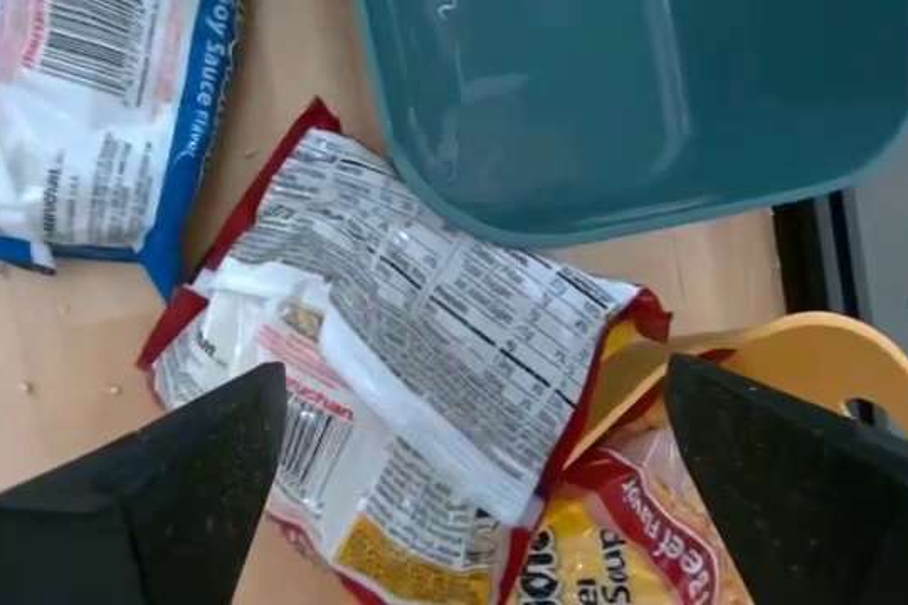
Operator: Which way must you shift to be aligned with the orange bin near (841, 363): left or right? Reply in plain English.
Robot: From what I can see, right.
Operator: I'm trying to aim at the teal bin near (639, 101) — tell me the sideways and up/down shift. Roughly is fine. Reply in plain English.
Robot: That's 0.08 m to the right and 0.06 m up.
Operator: Need depth of the red-maroon noodle packet near (439, 320) from the camera. Roughly is fine. Reply in plain English.
Robot: 0.14 m, roughly.
